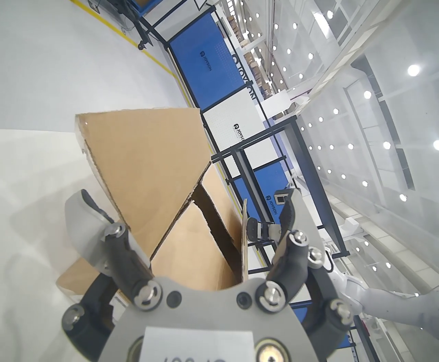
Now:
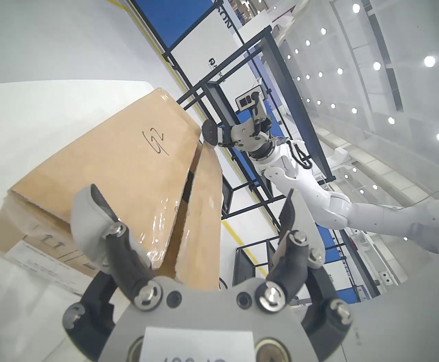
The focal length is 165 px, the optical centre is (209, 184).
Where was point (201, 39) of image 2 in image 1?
[230, 107]
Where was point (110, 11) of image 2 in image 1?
[161, 75]
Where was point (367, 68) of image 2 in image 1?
[377, 146]
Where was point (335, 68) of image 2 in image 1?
[346, 143]
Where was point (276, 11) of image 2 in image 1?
[295, 92]
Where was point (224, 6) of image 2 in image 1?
[253, 86]
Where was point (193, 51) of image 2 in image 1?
[221, 115]
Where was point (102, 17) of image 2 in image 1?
[154, 79]
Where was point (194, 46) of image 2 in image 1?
[223, 111]
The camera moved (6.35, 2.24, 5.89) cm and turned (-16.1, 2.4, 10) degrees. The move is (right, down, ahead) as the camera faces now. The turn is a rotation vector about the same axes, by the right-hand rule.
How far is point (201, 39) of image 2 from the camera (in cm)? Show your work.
Same point in image 1: (230, 107)
Lens distortion: too large to triangulate
Estimated depth ≈ 239.1 cm
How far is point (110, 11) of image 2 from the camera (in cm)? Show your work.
Same point in image 1: (161, 75)
Lens distortion: too large to triangulate
Estimated depth ≈ 179.5 cm
